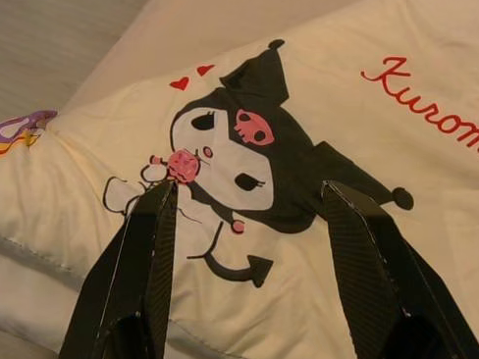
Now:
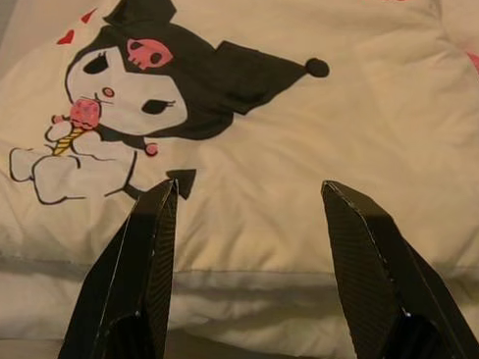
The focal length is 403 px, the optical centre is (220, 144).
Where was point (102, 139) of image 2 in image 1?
[192, 197]
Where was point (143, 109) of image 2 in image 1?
[236, 181]
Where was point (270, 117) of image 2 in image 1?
hidden
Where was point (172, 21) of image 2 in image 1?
[282, 105]
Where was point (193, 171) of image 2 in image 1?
[271, 262]
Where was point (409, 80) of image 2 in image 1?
out of view
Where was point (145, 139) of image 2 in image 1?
[234, 214]
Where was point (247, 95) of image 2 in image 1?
hidden
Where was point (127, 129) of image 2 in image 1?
[218, 197]
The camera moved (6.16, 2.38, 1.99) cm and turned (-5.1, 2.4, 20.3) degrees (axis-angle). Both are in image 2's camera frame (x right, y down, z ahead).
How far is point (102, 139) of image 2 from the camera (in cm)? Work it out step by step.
Same point in image 1: (192, 197)
Lens distortion: small
Corrected for the turn = (192, 197) rotated by (5.1, -2.4, -20.3) degrees = (189, 171)
Disparity in x = 189 - 102 = 87 px
Pixels from centre = 189 - 220 = -31 px
Depth = (focal length * move right - pixels from centre * move ahead) / disparity = (403 * 6.16 - (-31) * 1.99) / 87 = (2482.48 - (-61.69)) / 87 = 2544.17 / 87 = 29.2 cm
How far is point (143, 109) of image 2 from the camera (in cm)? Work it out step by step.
Same point in image 1: (236, 181)
Lens distortion: small
Corrected for the turn = (236, 181) rotated by (5.1, -2.4, -20.3) degrees = (225, 141)
Disparity in x = 225 - 143 = 82 px
Pixels from centre = 225 - 220 = 5 px
Depth = (focal length * move right - pixels from centre * move ahead) / disparity = (403 * 6.16 - 5 * 1.99) / 82 = (2482.48 - 9.95) / 82 = 2472.53 / 82 = 30.2 cm
